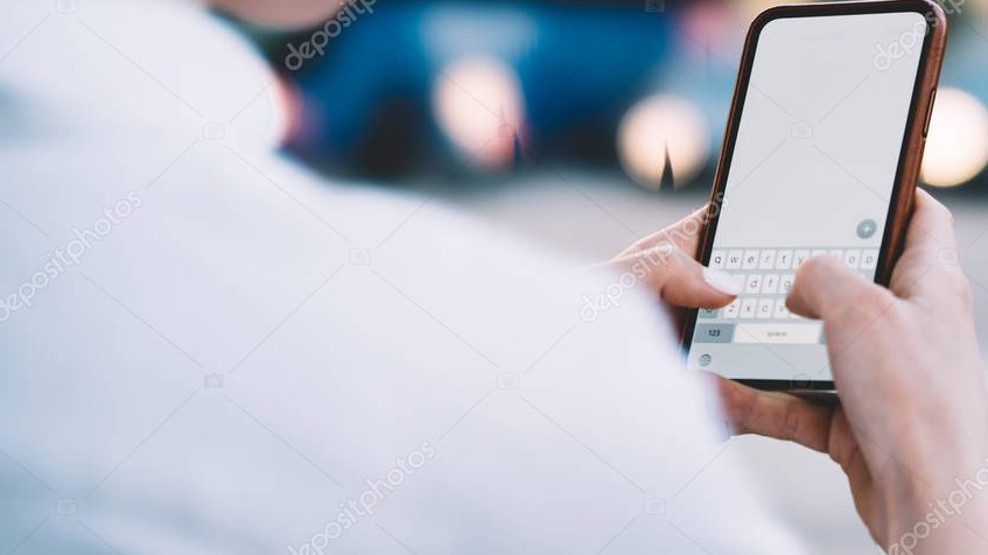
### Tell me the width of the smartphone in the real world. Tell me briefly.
The smartphone measures 7.1 cm across.

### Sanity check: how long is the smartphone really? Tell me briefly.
Physically, the smartphone is about 14.7 cm in length.

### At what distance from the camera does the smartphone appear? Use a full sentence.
The photo places the smartphone at a depth of 54.4 cm.

